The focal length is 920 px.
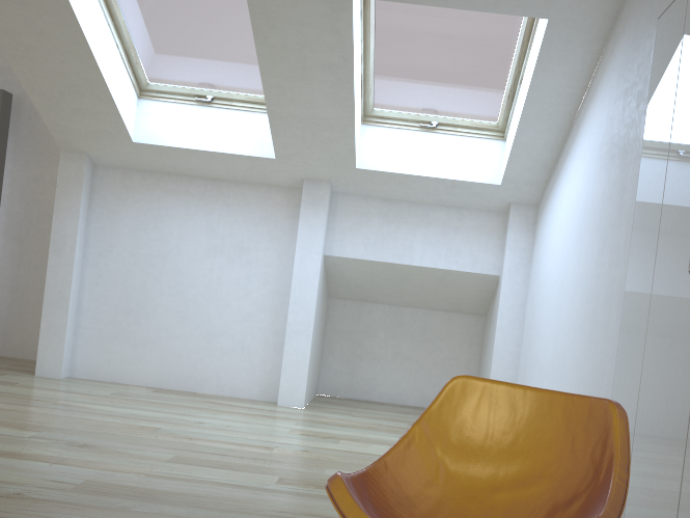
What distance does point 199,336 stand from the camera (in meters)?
7.14

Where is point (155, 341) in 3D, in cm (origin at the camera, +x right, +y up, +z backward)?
(-146, -64, -716)

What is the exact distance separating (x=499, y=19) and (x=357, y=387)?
3520 millimetres

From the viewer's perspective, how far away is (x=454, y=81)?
6.24m

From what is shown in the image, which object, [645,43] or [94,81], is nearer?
[645,43]

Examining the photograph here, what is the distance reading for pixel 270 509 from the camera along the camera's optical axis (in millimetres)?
3710

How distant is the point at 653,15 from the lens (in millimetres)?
4089

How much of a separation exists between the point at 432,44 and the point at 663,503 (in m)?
3.68

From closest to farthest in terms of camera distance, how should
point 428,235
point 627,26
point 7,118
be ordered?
point 627,26 → point 428,235 → point 7,118

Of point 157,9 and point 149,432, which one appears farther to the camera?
point 157,9

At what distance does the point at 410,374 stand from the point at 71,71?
3648 millimetres

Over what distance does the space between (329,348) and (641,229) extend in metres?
4.44

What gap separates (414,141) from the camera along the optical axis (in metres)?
6.70

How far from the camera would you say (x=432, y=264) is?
23.1 feet

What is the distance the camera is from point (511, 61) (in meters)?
5.96

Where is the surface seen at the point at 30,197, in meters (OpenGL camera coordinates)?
(-2.72, 0.52, -8.15)

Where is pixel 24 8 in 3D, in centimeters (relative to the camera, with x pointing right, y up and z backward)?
(-187, 145, -556)

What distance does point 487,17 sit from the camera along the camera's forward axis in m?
5.60

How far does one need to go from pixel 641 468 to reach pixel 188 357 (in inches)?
176

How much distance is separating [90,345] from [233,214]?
1.50 meters

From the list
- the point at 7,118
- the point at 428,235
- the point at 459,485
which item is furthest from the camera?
the point at 7,118

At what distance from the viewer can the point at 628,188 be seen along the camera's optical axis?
413cm
